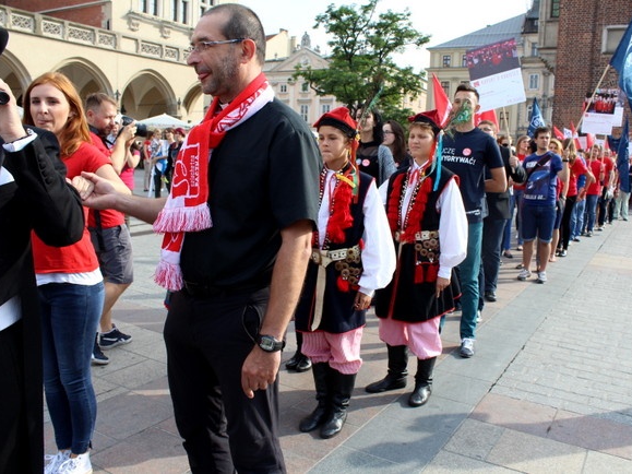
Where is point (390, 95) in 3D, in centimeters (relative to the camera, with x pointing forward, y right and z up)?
(3948, 493, 937)

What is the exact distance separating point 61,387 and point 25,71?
89.4ft

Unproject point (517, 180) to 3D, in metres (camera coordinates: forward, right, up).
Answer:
(6.82, 2.33, 0.65)

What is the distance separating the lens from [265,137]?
208cm

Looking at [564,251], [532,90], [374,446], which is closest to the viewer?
[374,446]

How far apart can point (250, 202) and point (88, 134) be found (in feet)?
5.70

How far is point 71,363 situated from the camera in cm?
291

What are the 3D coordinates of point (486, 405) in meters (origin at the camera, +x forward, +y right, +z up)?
(3.98, 1.14, -1.13)

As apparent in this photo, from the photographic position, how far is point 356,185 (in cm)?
357

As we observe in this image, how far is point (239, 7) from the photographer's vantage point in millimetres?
2138

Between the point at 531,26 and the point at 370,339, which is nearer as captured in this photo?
the point at 370,339

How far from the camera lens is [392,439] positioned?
3.50 metres

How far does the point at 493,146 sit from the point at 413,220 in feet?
5.37

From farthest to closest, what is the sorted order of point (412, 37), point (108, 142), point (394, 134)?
point (412, 37) → point (394, 134) → point (108, 142)

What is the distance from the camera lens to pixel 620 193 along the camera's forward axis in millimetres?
17932

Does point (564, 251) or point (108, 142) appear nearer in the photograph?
point (108, 142)

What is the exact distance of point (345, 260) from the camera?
3.60 metres

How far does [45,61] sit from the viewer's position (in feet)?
89.5

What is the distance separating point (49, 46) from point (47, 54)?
0.37 meters

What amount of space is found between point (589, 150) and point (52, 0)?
36215mm

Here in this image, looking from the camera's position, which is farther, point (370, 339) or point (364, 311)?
point (370, 339)

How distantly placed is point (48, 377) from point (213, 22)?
193 cm

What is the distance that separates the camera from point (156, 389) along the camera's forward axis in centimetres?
416
